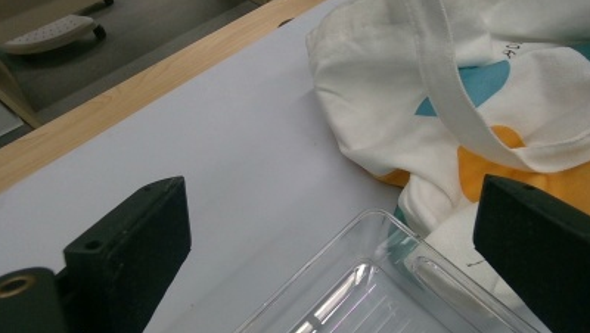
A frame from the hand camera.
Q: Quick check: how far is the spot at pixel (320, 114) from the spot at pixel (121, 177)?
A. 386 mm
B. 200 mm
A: B.
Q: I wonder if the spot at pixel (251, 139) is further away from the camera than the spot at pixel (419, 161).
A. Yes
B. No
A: A.
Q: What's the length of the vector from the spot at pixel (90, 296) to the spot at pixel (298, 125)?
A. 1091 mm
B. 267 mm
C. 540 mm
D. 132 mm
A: B.
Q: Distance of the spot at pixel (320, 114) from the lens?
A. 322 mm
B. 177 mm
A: A.
